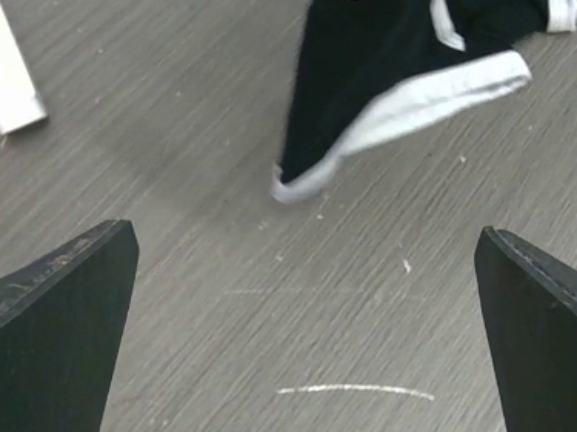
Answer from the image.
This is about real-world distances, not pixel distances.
Going straight from point column 305, row 245 to point column 139, row 292 covers 9.6 cm.
Going straight from point column 143, row 355 to point column 30, row 209 covers 11.9 cm.
Going straight from point column 413, row 368 to point column 319, row 148 covers 12.4 cm.
Point column 413, row 368 lies at roughly 34.9 cm from the camera.
Looking through the camera, point column 319, row 148 is about 33.1 cm away.
In this image, the depth of point column 30, row 209 is roughly 40.6 cm.
Of point column 74, row 309 and point column 305, row 245, the shallower in depth is point column 74, row 309.
